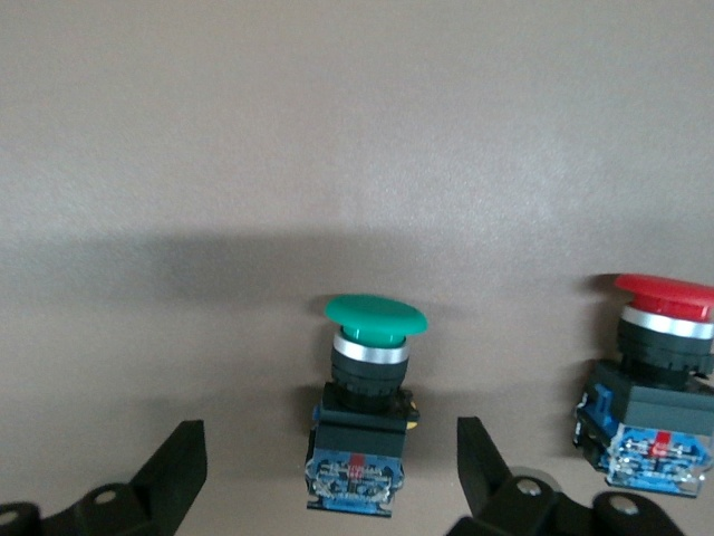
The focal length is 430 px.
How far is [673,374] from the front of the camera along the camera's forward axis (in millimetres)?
153

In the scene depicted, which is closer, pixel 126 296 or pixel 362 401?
pixel 362 401

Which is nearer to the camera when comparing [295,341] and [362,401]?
[362,401]

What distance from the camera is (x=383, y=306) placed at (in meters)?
0.16

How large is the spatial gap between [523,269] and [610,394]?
0.184 feet

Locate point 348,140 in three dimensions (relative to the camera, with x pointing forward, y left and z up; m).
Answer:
(0.170, 0.004, 0.051)

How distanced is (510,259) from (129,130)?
161mm

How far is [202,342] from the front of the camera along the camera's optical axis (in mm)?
179

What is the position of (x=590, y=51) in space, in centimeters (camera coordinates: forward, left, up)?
(16.6, -9.0, 8.4)

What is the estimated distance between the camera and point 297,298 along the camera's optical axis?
0.18m

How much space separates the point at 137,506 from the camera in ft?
0.33

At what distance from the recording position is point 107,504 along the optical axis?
100 mm

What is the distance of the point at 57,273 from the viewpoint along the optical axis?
17.7 cm

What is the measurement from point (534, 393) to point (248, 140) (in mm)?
156

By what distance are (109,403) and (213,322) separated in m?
0.06

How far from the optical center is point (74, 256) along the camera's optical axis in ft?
0.58

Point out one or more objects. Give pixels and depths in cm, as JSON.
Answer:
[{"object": "red-capped button", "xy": [666, 300], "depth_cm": 15.1}, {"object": "green mushroom cap", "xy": [375, 335], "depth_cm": 15.4}]
